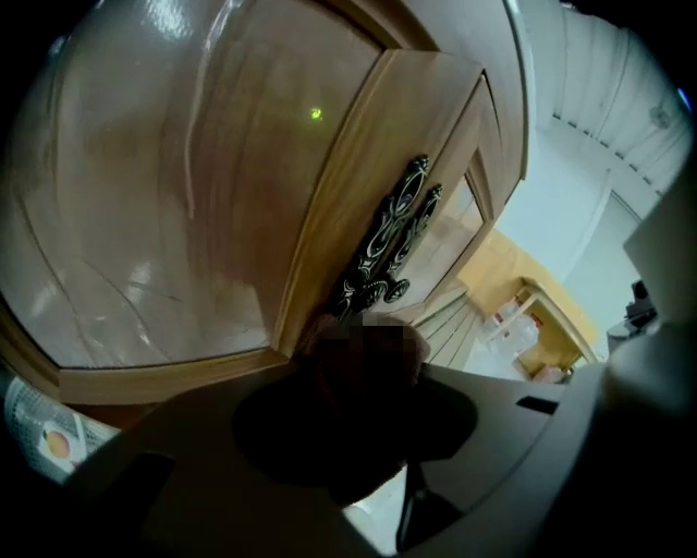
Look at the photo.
At what distance from the camera does the point at 258,278 appear? I need it in cm. Format: JSON
Answer:
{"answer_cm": 6.9}
Please determine how far apart the point at 454,214 and the point at 464,193 are. I need it in cm. Format: JSON
Answer:
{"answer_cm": 2.3}
Looking at this photo, what's the depth of the point at 395,264? I need it in cm. Format: JSON
Answer:
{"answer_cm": 11.9}
In this picture, how far from the camera is the point at 464,193? I need it in cm. Format: JSON
Answer:
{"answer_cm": 12.5}
From where this photo was taken, how far away is the point at 410,157? I need it in cm. Format: JSON
Answer:
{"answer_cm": 6.3}
Which is closer: the point at 454,214, the point at 423,192? Format: JSON
Answer:
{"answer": "point at 423,192"}
Please estimate how far the point at 200,323 lies from the point at 395,264. I need it in cm. Format: JSON
Answer:
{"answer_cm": 12.6}
The point at 200,323 is how far from the camera? I need it in cm. Format: JSON
Answer:
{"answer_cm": 6.4}
